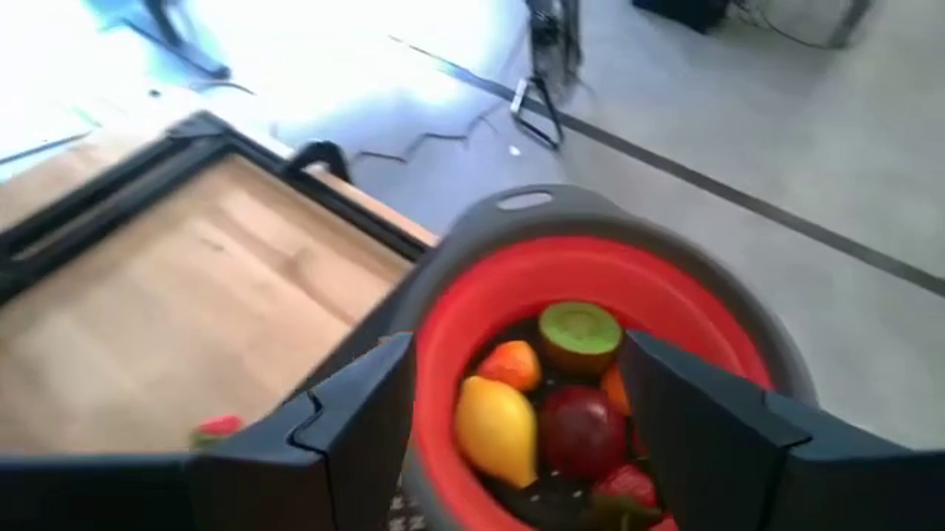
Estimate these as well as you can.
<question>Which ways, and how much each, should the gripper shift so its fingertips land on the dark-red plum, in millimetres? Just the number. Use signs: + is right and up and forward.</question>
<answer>40, -109, 103</answer>
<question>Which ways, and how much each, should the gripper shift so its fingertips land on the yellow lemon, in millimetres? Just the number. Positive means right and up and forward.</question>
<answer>-4, -111, 108</answer>
